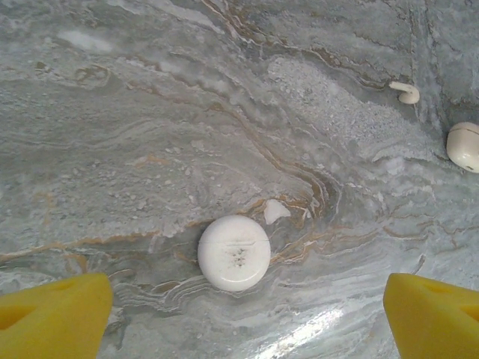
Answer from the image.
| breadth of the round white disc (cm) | 4.8 |
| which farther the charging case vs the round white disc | charging case |
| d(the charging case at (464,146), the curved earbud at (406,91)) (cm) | 7.7 |
